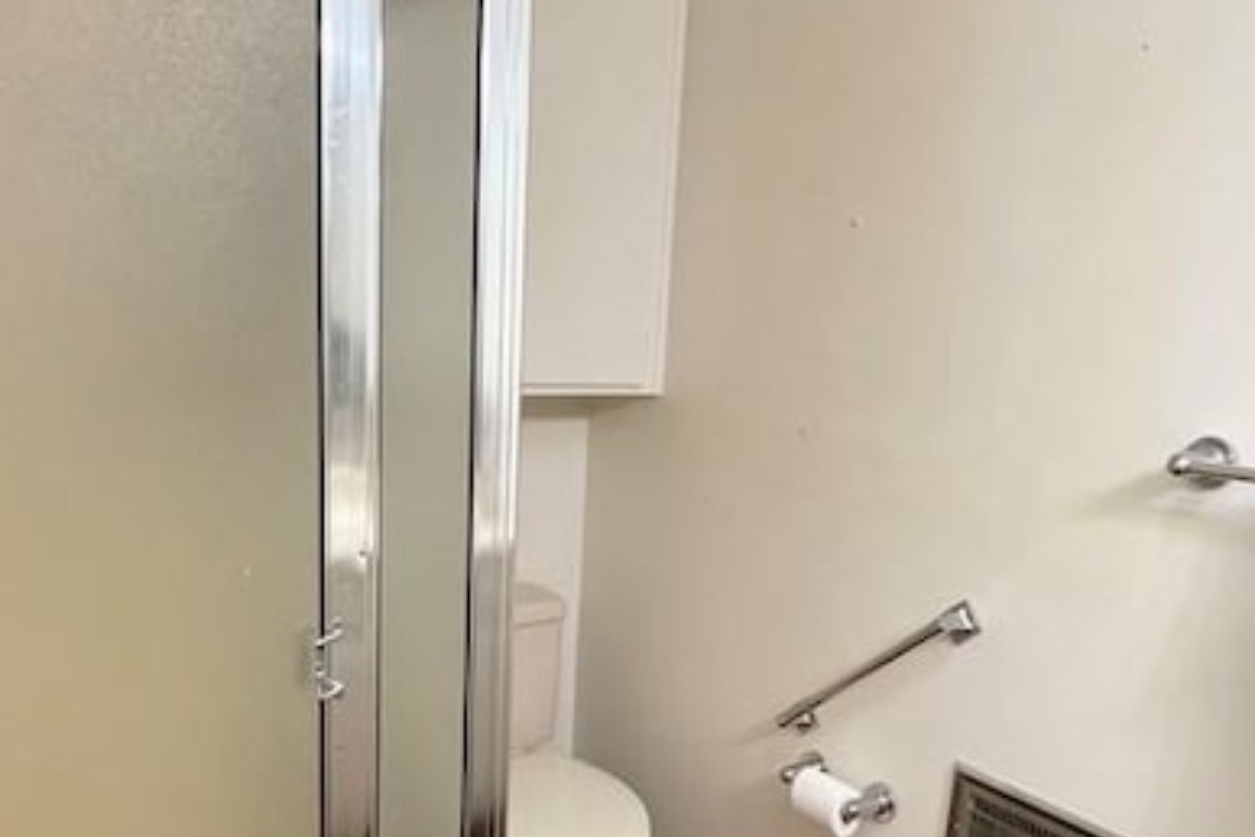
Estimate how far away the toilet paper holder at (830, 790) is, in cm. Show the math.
Opposite edges: (780, 770), (891, 822)
Actual size: about 22.1 cm
Size in pixels = sqrt((891 - 780)^2 + (822 - 770)^2) = 123 px
Focal length: about 1140 px
Distance = focal length * actual size / size in pixels = 1140 * 22.1 / 123 = 204.8 cm
